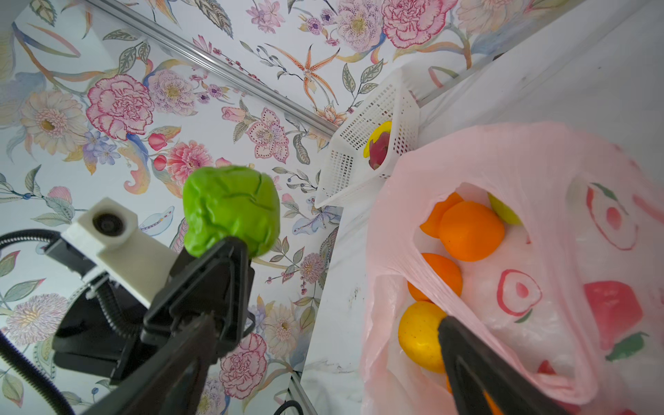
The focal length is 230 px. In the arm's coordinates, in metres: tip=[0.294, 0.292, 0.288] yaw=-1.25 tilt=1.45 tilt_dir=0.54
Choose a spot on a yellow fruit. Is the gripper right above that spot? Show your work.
Yellow fruit: at (418, 334)
Spot straight below the gripper: below the image
Offset right in the image ≈ -0.133 m
Offset up in the image ≈ 0.082 m
Image right, in the arm's axes = (cos(yaw), sin(yaw)) = (cos(-1.25), sin(-1.25)) = (0.315, -0.949)
Image up, in the arm's axes = (-sin(yaw), cos(yaw)) = (0.949, 0.315)
Move = offset right * image right + offset up * image up = -0.133 * (0.315, -0.949) + 0.082 * (0.949, 0.315) = (0.036, 0.152) m
New position = tip + move = (0.294, 0.292) + (0.036, 0.152) = (0.330, 0.444) m
Distance to move = sqrt(0.036^2 + 0.152^2) = 0.156 m
Lined up (within 0.02 m)? 0.156 >= 0.02, so no
